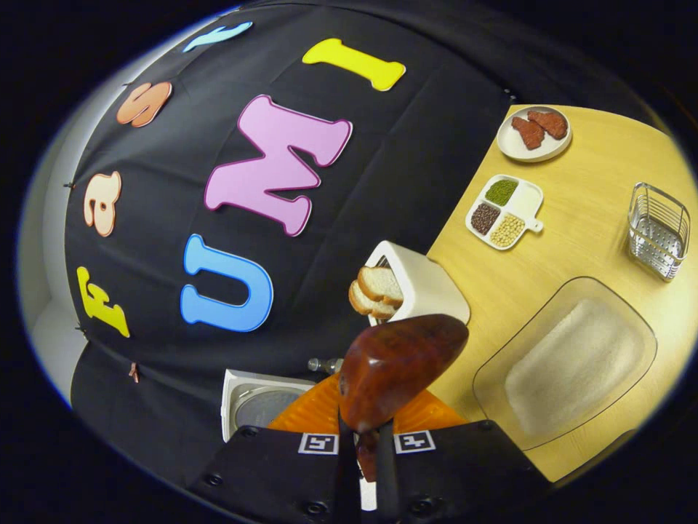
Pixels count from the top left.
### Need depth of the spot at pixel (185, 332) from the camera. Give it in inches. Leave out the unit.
23

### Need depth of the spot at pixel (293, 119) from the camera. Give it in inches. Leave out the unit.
19

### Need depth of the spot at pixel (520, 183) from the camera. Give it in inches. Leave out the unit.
14

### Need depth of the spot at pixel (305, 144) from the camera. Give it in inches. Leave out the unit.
20

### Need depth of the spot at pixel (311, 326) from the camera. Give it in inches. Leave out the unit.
28

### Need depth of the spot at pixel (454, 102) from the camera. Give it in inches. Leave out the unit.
20

